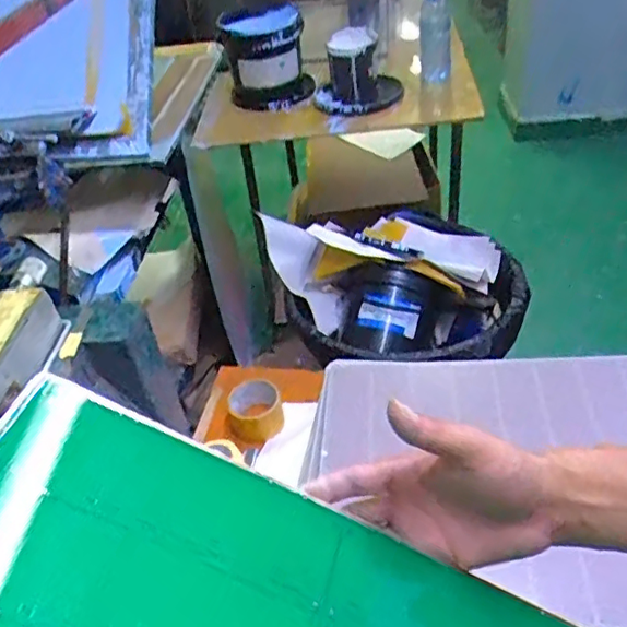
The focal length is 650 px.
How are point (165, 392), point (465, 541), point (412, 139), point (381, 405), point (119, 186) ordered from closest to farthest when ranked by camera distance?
1. point (465, 541)
2. point (165, 392)
3. point (381, 405)
4. point (119, 186)
5. point (412, 139)

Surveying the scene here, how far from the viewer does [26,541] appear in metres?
0.334

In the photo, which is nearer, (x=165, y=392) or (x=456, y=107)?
(x=165, y=392)

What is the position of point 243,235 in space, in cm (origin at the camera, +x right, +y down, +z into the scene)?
(-22.3, -24.7, 206.2)

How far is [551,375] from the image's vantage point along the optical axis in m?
1.035

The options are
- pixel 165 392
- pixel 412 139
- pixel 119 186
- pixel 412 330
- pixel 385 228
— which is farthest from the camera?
pixel 412 139

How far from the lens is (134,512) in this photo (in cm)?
36.3

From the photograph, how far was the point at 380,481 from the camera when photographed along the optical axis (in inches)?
16.24

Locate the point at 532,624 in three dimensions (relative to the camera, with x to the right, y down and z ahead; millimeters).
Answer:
(145, 205, 430)

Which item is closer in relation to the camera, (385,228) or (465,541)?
(465,541)

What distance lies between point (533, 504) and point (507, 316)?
0.997 meters

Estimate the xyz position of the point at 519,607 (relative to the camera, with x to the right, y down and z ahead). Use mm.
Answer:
(135, 194, 428)

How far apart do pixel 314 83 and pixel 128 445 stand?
1402 millimetres

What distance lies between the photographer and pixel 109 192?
1478mm

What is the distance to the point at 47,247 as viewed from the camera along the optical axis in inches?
56.40

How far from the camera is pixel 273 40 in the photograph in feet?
5.076

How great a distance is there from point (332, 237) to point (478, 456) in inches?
40.56

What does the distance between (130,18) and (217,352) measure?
0.932 meters

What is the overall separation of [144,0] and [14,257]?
64.6 centimetres

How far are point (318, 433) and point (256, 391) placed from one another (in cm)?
20.4

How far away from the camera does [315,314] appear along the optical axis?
1452 mm

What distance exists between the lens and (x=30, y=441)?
358mm

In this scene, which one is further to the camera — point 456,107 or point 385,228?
point 385,228
